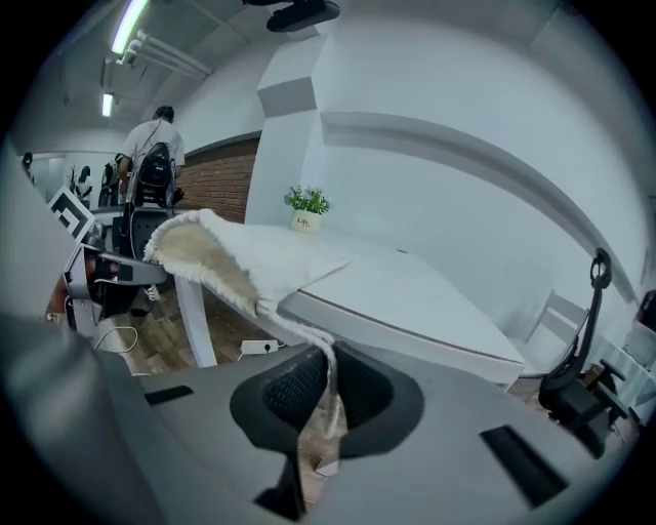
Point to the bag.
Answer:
(237,250)

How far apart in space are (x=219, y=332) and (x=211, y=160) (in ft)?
5.800

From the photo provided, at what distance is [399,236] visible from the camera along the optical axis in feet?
2.938

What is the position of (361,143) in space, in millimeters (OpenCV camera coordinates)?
(197, -784, 850)

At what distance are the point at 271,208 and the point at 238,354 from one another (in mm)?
929

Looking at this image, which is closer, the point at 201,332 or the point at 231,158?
the point at 201,332

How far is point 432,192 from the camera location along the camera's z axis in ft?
2.579

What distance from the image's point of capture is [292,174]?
0.831 m

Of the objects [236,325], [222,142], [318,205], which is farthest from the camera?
[222,142]

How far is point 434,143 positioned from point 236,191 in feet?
5.283

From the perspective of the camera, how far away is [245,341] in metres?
0.864

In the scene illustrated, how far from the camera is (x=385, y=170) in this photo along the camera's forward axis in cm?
84.4

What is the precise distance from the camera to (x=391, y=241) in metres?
0.916

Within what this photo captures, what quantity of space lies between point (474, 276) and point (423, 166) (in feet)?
2.484

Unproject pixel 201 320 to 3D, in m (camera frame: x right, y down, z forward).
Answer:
(-0.346, 0.152, 0.330)

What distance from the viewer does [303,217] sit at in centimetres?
56.7

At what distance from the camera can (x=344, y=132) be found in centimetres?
86.3

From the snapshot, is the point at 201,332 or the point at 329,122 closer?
the point at 201,332
